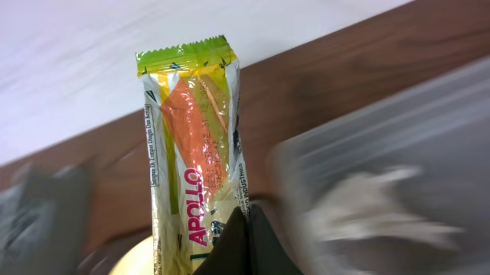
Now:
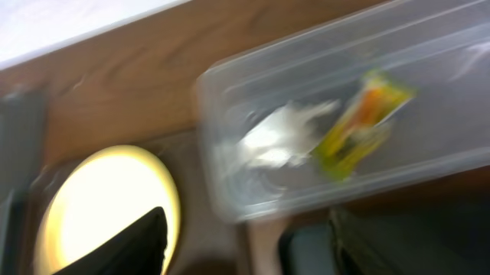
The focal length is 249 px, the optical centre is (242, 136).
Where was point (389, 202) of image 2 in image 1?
out of view
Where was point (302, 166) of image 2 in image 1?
[384, 239]
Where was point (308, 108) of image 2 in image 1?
[377, 171]
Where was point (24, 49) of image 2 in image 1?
[76, 126]
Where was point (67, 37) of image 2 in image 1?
[116, 113]
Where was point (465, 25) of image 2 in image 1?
out of view
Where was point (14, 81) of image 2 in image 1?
[63, 157]
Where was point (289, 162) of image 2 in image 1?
[370, 234]
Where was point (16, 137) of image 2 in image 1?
[66, 217]
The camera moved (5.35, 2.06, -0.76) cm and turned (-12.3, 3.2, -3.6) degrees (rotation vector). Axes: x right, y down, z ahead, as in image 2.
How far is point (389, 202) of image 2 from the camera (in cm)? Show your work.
Same point in image 1: out of view, so can't triangulate
Depth ~ 24.6 cm
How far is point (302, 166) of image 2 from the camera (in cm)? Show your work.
Same point in image 1: (384, 239)
Lens distortion: small
Corrected for the turn = (384, 239) rotated by (12.3, -3.2, 3.6) degrees = (353, 186)
Parallax in x = 353 - 302 = 51 px
Pixels from centre = 353 - 242 = 111 px
Depth = (focal length * move right - pixels from centre * move ahead) / parallax = (249 * 5.35 - 111 * (-0.76)) / 51 = (1332.15 - (-84.36)) / 51 = 1416.51 / 51 = 27.8 cm
